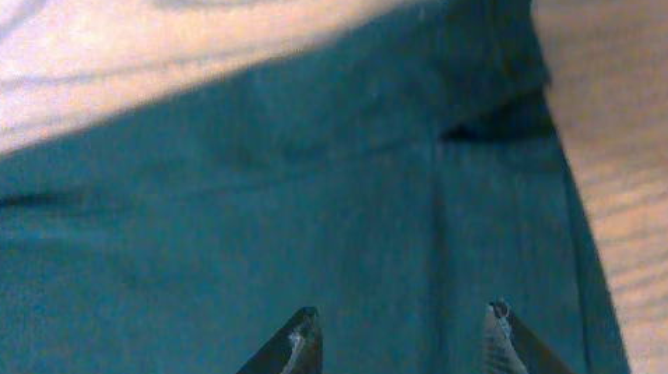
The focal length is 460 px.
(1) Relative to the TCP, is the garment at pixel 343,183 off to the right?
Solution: no
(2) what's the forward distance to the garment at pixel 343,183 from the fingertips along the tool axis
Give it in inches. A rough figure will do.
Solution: about 4 inches
